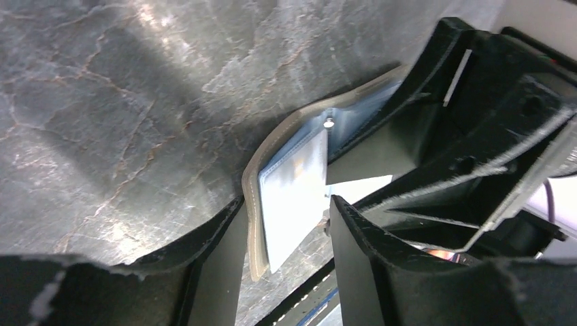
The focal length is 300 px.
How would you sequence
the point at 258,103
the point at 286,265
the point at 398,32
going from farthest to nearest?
the point at 286,265 > the point at 398,32 > the point at 258,103

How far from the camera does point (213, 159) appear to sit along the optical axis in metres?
0.15

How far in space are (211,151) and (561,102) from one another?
5.52 inches

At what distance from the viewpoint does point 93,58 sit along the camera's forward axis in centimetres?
9.3

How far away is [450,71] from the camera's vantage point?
0.16m

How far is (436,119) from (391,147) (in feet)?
0.10

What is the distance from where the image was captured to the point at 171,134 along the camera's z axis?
0.409 ft

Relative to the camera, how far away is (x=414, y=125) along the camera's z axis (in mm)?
179

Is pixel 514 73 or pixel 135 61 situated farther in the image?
pixel 514 73

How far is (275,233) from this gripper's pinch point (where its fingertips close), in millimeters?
56

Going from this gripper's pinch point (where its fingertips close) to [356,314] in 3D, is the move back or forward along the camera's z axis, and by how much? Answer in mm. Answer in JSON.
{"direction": "back", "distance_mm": 57}

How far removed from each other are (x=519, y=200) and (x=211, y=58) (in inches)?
6.38

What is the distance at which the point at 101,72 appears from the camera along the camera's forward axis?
3.80 inches

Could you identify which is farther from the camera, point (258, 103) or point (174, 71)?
point (258, 103)

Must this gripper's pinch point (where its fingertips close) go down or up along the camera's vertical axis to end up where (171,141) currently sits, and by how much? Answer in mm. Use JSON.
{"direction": "up", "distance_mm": 28}

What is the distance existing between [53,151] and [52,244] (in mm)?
42

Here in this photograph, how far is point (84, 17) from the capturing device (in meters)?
0.09

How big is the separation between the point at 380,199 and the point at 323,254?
0.558 feet

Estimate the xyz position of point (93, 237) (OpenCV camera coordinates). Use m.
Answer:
(-0.086, 0.032, 0.126)

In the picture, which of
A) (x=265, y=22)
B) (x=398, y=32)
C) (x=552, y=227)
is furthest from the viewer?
(x=552, y=227)

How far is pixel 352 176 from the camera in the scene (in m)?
0.20

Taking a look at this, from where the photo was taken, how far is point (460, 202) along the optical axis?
161mm

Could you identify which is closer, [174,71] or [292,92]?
[174,71]

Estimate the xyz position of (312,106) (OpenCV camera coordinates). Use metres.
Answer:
(0.011, -0.034, 0.173)

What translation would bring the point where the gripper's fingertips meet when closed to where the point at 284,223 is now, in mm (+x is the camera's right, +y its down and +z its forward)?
(-4, 21, 48)

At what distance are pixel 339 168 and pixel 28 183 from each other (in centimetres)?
15.3

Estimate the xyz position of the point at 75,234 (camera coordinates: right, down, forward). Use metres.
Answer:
(-0.090, 0.029, 0.121)
